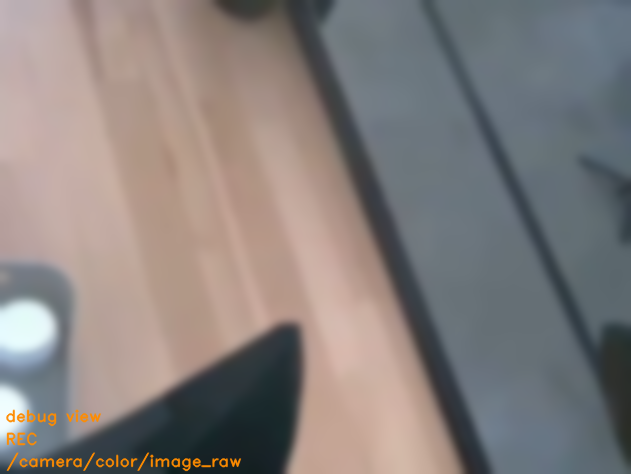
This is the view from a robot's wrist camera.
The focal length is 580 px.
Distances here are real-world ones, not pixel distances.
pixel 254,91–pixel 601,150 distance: 214 cm
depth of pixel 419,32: 214 cm
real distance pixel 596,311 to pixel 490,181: 61 cm
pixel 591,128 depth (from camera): 237 cm
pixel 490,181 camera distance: 198 cm
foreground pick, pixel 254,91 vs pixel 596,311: Pixel 254,91
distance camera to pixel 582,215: 212 cm
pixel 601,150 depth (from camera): 234 cm
